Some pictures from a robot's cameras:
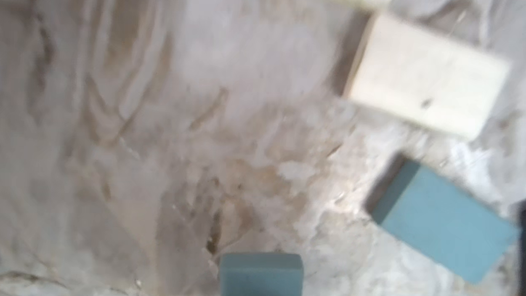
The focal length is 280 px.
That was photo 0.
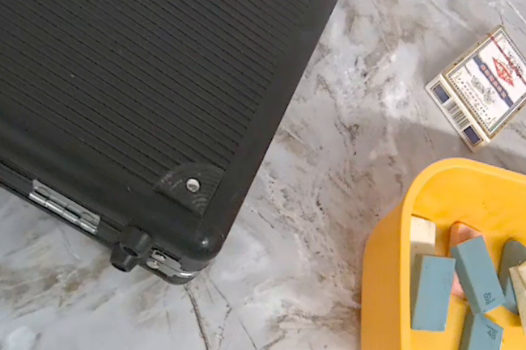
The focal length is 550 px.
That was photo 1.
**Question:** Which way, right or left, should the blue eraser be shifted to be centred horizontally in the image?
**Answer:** left

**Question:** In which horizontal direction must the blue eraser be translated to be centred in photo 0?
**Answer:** left

